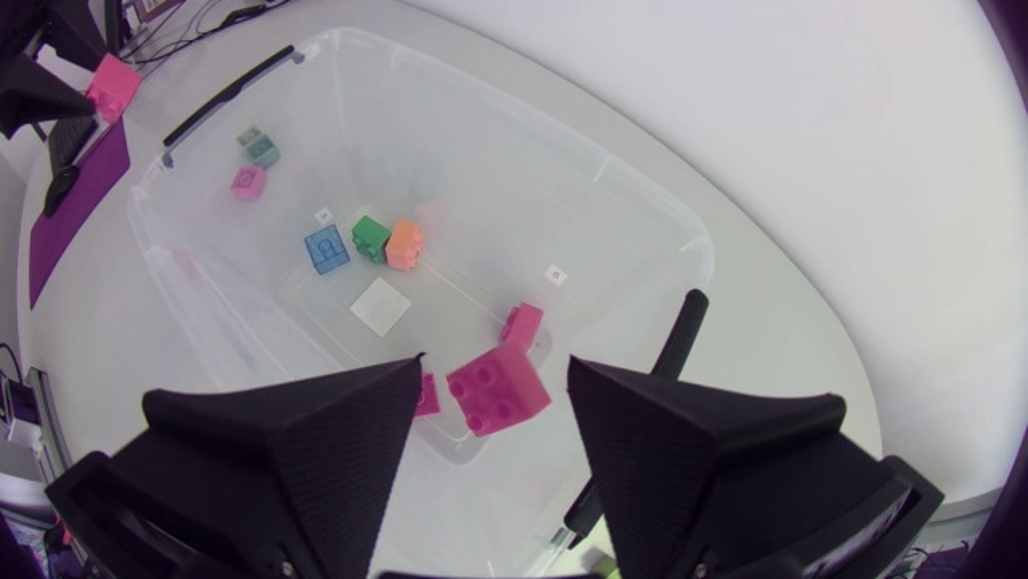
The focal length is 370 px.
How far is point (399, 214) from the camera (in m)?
0.321
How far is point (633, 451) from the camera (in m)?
0.071
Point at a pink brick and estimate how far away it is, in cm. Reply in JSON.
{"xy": [498, 391], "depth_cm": 15.3}
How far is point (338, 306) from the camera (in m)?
0.296
